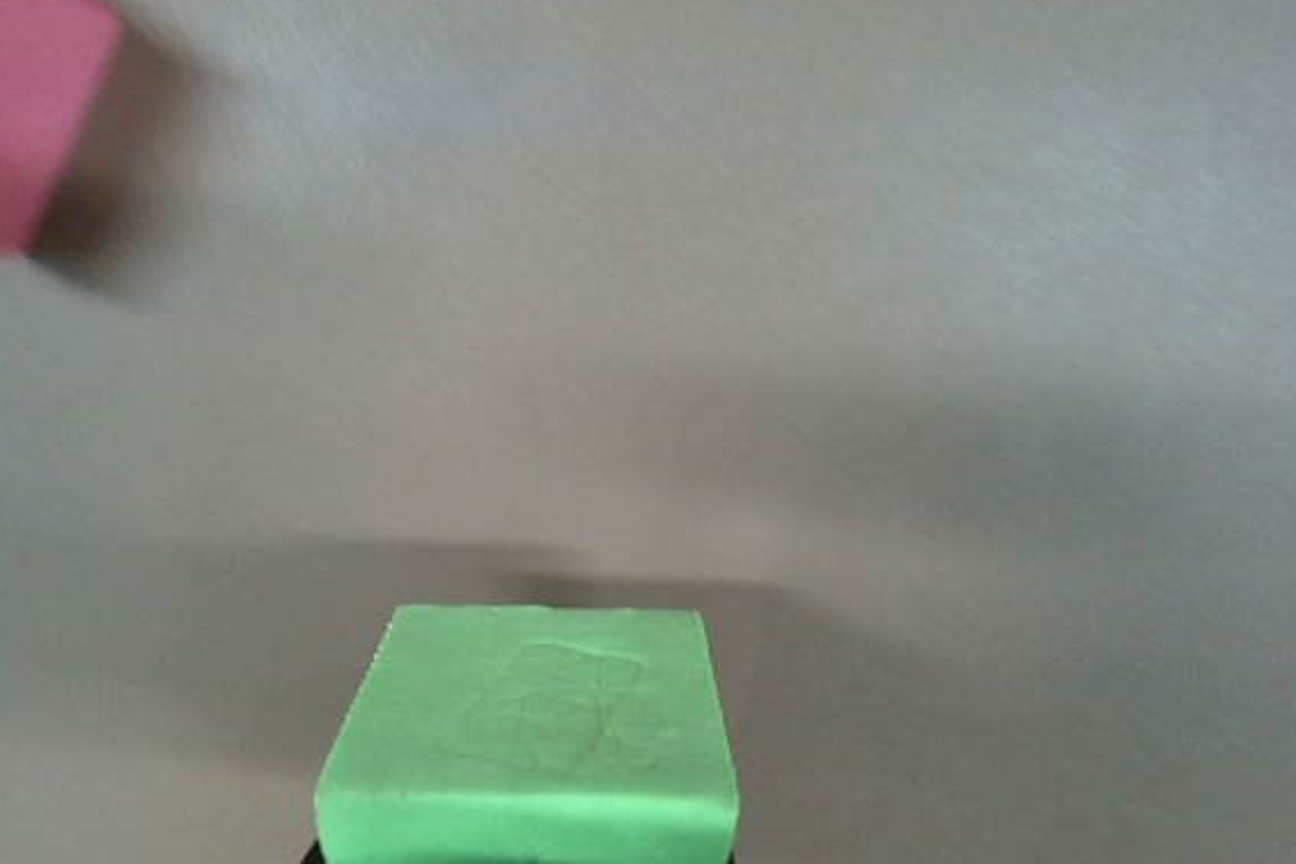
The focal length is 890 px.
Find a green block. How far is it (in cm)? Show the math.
Pixel: (526, 796)
Edge pixels: (322, 845), (730, 845)
Size in pixels = 730 - 322 = 408 px
True size ~ 5.8 cm
Distance = focal length * true size / size in pixels = 890 * 5.8 / 408 = 12.7 cm
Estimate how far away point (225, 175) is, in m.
0.199
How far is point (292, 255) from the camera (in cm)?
20.4
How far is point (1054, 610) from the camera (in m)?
0.223
